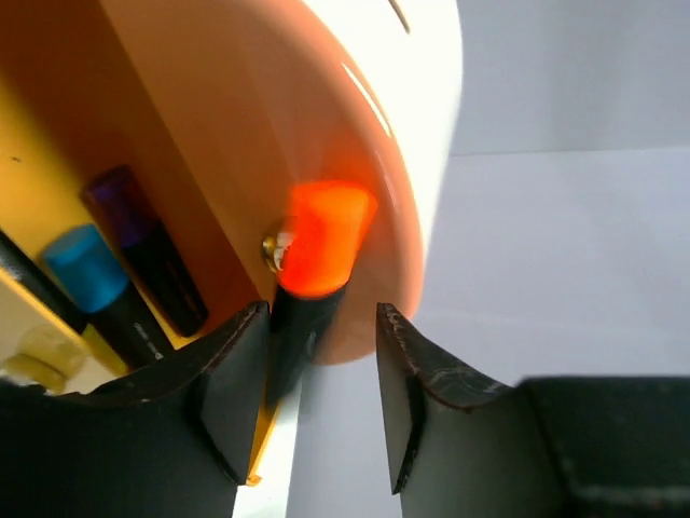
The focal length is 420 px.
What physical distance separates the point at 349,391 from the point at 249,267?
1.644 feet

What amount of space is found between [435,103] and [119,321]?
0.567 ft

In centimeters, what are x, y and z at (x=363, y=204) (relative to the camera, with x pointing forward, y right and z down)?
(13.8, 0.9, -1.9)

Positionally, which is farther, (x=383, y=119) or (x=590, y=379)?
(x=383, y=119)

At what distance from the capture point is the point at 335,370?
0.661m

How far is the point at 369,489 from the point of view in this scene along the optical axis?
0.608 metres

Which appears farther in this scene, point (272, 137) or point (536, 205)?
point (536, 205)

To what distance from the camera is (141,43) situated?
12.4 centimetres

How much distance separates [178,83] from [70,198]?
0.100 metres

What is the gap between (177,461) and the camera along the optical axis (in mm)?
70

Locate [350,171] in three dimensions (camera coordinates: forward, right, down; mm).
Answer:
(135, 4, -29)

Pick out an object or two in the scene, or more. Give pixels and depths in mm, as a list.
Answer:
- orange-capped black marker (323,243): 137 mm

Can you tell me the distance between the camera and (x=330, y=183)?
0.139 meters

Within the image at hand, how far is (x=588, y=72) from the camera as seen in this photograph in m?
0.436

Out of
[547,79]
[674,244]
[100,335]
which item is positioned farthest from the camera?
[674,244]

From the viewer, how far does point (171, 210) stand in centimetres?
23.2

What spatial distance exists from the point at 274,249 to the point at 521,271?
0.511m

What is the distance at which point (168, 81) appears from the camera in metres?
0.131
